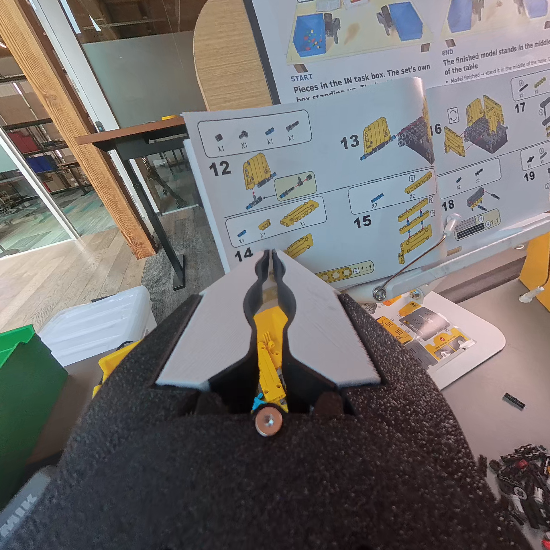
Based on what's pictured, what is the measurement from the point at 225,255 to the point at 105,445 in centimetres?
10.9

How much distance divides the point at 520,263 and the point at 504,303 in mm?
123

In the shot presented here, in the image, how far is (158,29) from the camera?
8.177ft

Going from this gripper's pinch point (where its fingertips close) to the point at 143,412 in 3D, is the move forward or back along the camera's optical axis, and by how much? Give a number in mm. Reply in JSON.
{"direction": "back", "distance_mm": 96}

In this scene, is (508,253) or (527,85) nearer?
(527,85)

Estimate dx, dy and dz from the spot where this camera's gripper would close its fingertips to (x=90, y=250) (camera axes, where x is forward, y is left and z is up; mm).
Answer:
(2555, 2166, 273)

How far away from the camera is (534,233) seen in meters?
0.201

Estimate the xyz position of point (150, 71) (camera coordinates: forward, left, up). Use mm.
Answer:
(2613, 1410, 2305)

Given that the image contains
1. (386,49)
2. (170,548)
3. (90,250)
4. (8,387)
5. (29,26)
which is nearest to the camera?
(170,548)

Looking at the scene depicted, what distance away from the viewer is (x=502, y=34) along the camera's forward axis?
19.2 centimetres

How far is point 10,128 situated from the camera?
2.738 metres

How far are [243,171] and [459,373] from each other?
323 millimetres

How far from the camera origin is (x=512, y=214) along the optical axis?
0.684 feet

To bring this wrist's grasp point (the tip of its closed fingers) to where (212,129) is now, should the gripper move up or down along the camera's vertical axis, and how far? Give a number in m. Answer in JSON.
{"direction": "up", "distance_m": 0.068}

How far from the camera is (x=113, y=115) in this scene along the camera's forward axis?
267.1cm

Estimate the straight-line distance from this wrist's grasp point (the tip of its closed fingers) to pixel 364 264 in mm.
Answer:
69

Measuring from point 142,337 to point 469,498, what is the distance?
3.506 ft

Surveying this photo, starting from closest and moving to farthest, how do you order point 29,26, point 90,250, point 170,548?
point 170,548, point 29,26, point 90,250

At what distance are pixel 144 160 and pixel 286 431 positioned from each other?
12.734 ft

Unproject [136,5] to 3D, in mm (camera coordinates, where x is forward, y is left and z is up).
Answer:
(2369, 1419, 2769)

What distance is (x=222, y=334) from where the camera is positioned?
78 millimetres

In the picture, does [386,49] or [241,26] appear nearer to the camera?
[241,26]

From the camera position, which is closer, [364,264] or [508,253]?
[364,264]

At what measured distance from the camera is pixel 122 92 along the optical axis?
8.645 feet

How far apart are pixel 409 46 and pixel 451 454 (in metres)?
0.252

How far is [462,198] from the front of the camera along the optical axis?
194 mm

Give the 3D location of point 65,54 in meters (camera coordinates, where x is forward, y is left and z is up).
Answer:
(2.335, 2.118, 2.228)
